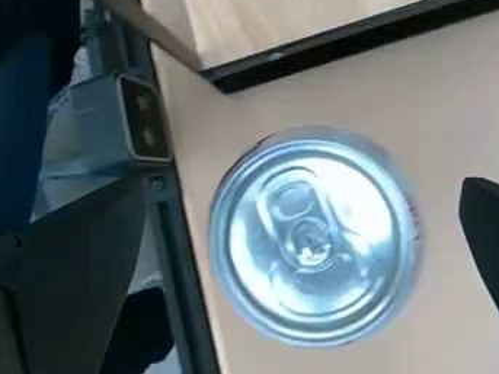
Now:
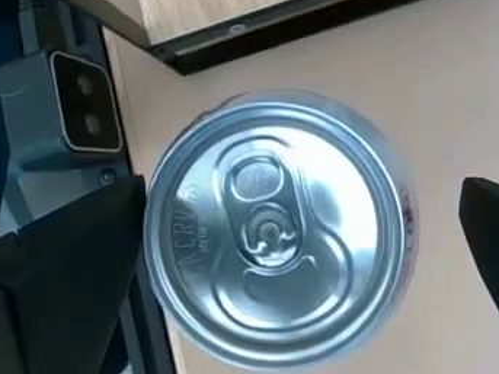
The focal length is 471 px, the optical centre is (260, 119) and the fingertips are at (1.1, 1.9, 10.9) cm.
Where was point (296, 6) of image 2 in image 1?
[326, 36]
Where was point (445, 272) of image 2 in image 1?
[450, 273]
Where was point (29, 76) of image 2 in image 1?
[99, 95]
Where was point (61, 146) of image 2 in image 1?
[127, 156]
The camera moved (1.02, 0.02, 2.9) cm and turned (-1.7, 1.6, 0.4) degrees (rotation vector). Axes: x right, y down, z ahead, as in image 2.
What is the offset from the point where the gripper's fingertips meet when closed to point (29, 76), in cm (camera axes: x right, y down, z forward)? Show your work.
Same point in image 1: (99, 95)
Lens distortion: small
With the camera's turn undone = (99, 95) rotated by (1.7, -1.6, -0.4) degrees = (84, 82)
Parallax in x = 84 - 29 = 55 px
Pixels from centre = 84 - 260 = -176 px
Depth = (focal length · move right - pixels from centre · move ahead) / parallax = (471 · 1.02 - (-176) · 2.9) / 55 = (480.42 - (-510.4)) / 55 = 990.82 / 55 = 18.0 cm
Right of the camera = (x - centre x) · depth / focal length = (29 - 260) · 18.0 / 471 = -8.8 cm
Down from the camera = (y - centre y) · depth / focal length = (76 - 119) · 18.0 / 471 = -1.6 cm
From the fingertips = (right, down, depth) - fingertips = (-8.8, -1.6, 18.0) - (1.1, 1.9, 10.9) = (-9.9, -3.5, 7.1) cm
Is that point where the fingertips would close? no
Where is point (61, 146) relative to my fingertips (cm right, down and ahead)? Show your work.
Same point in image 1: (127, 156)
Lens distortion: small
With the camera's turn undone = (127, 156) rotated by (1.7, -1.6, -0.4) degrees = (113, 143)
Parallax in x = 113 - 61 = 52 px
Pixels from centre = 113 - 260 = -147 px
Depth = (focal length · move right - pixels from centre · move ahead) / parallax = (471 · 1.02 - (-147) · 2.9) / 52 = (480.42 - (-426.3)) / 52 = 906.72 / 52 = 17.4 cm
Right of the camera = (x - centre x) · depth / focal length = (61 - 260) · 17.4 / 471 = -7.4 cm
Down from the camera = (y - centre y) · depth / focal length = (146 - 119) · 17.4 / 471 = 1.0 cm
From the fingertips = (right, down, depth) - fingertips = (-7.4, 1.0, 17.4) - (1.1, 1.9, 10.9) = (-8.5, -0.9, 6.5) cm
Is that point where the fingertips would close? no
